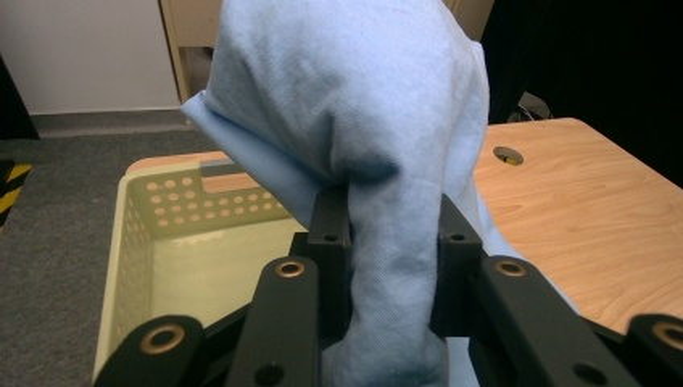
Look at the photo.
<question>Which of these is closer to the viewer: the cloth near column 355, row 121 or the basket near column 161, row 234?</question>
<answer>cloth</answer>
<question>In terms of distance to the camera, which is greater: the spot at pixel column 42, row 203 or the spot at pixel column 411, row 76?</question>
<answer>spot at pixel column 42, row 203</answer>
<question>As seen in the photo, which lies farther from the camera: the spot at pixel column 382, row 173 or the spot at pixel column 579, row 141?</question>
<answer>spot at pixel column 579, row 141</answer>
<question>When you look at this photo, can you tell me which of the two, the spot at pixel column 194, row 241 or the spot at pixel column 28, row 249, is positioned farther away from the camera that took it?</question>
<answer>spot at pixel column 28, row 249</answer>
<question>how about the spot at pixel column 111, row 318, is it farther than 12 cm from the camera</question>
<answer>yep</answer>
